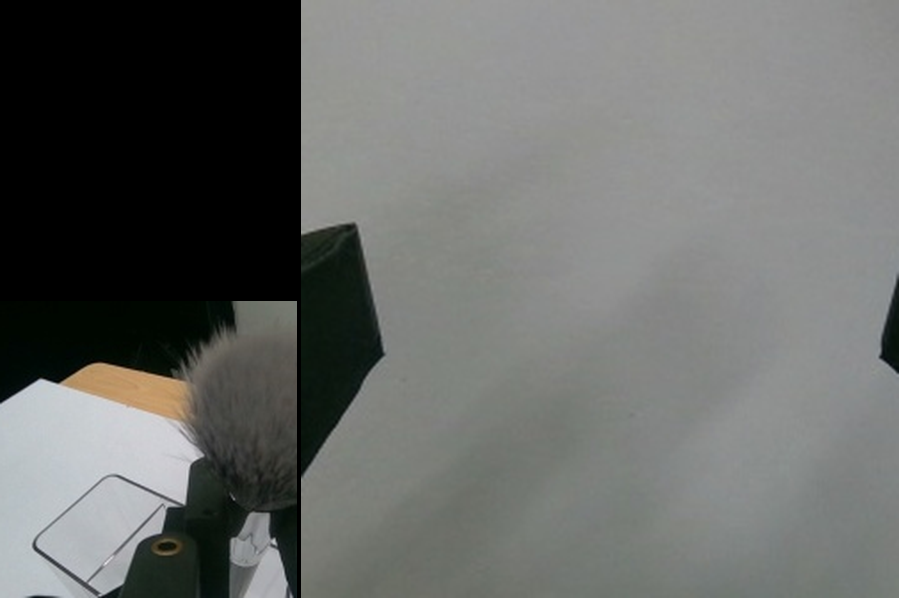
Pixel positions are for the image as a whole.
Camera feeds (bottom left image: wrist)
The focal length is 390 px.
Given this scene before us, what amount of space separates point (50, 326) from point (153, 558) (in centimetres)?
117.6

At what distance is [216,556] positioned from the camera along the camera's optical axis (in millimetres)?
77

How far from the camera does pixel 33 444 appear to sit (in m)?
0.488

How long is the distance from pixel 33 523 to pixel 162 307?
3.979 feet

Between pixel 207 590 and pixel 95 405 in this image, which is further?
pixel 95 405

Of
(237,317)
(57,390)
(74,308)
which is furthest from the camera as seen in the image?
(237,317)

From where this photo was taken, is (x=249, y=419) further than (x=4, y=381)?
No

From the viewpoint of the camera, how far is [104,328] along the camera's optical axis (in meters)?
1.307

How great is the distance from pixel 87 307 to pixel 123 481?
1.119 meters

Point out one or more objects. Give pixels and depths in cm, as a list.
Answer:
- fluffy grey brush [281,417]: 7.1 cm

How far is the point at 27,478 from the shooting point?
1.437ft

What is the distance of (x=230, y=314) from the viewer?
5.800 feet

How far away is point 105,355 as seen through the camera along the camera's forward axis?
52.54 inches

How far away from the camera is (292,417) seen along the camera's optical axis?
0.231 feet

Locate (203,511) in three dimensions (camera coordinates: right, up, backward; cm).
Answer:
(1.2, -1.3, -8.0)

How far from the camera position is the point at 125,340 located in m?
1.393

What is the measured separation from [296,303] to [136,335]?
0.743 meters

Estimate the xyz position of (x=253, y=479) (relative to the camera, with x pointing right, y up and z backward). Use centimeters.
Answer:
(2.1, -0.6, -7.4)
